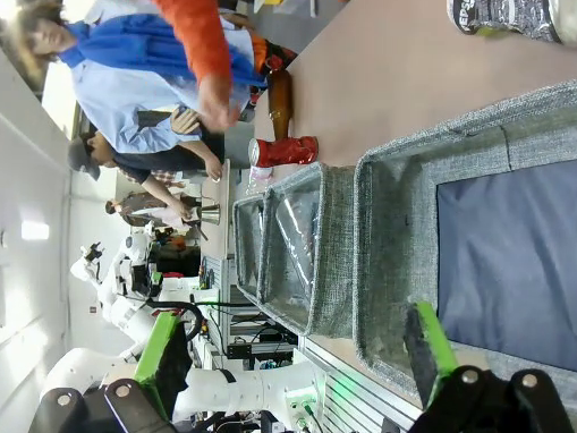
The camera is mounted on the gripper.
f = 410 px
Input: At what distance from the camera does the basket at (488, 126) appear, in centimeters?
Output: 27.1 centimeters
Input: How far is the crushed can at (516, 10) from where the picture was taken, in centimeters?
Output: 26.0 centimeters
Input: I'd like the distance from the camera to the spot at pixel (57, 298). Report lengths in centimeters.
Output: 449.5 centimeters
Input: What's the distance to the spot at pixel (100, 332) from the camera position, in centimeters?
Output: 504.4 centimeters
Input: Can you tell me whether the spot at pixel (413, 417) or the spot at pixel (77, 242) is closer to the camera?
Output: the spot at pixel (413, 417)
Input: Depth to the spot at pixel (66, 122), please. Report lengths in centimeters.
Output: 508.4 centimeters
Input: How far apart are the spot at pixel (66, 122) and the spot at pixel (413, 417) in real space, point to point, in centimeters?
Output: 580.1 centimeters
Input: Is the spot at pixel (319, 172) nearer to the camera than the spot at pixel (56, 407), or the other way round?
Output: the spot at pixel (56, 407)
